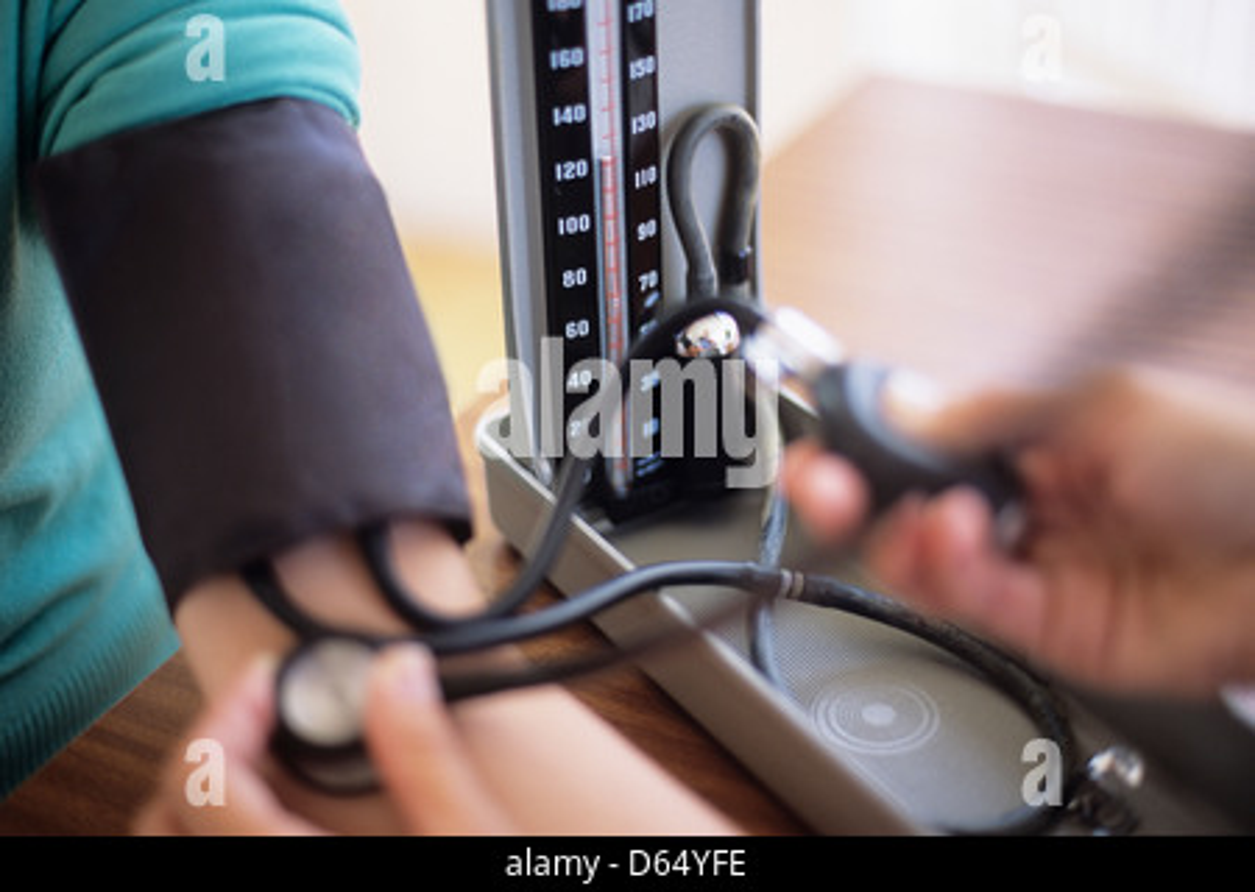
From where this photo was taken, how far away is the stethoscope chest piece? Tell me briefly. Roughly 566 mm.
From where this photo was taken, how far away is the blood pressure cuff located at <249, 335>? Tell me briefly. Roughly 636 mm.
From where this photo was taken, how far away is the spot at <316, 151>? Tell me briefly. Roughly 672 mm.
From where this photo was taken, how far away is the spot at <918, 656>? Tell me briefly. Roughly 702 mm.
